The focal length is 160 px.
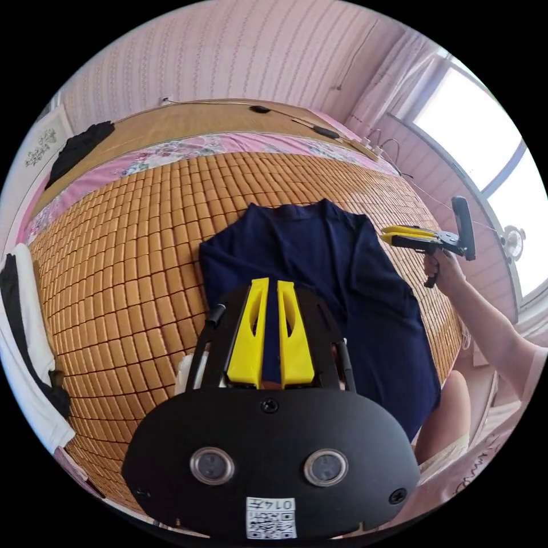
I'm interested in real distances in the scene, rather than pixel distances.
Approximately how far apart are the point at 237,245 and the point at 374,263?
27.1 cm

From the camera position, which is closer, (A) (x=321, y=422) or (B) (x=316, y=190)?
(A) (x=321, y=422)

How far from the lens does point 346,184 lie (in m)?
0.41

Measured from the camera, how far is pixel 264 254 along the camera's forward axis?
0.24m

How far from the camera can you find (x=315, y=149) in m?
0.48

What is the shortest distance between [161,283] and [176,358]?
105 mm

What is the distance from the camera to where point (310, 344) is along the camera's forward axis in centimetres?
7.3

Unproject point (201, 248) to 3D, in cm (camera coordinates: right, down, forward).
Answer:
(-10.8, -4.6, 21.5)

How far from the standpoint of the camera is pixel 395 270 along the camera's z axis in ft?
1.02

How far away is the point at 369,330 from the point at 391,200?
0.54 meters

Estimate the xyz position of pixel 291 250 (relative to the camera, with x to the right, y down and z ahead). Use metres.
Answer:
(0.024, -0.048, 0.256)

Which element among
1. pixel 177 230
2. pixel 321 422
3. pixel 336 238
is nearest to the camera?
pixel 321 422

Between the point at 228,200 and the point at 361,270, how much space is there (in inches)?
11.21

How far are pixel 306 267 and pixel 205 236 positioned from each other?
17.0 centimetres

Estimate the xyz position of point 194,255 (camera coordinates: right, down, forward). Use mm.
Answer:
(-123, -37, 223)

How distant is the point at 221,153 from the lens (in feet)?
1.10

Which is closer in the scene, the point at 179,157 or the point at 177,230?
the point at 177,230

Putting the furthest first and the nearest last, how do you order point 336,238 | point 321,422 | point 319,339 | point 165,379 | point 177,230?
point 336,238, point 177,230, point 165,379, point 319,339, point 321,422

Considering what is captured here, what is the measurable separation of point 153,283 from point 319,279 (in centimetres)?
25.2

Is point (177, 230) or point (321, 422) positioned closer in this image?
point (321, 422)

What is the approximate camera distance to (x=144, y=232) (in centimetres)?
21.3

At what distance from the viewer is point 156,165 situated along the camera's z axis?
0.28 meters

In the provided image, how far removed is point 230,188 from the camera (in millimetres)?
289
